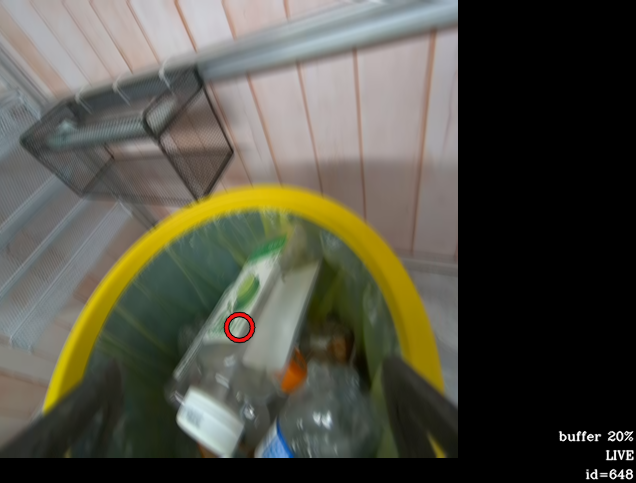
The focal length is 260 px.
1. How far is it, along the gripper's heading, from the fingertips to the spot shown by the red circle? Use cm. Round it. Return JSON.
{"value_cm": 9}
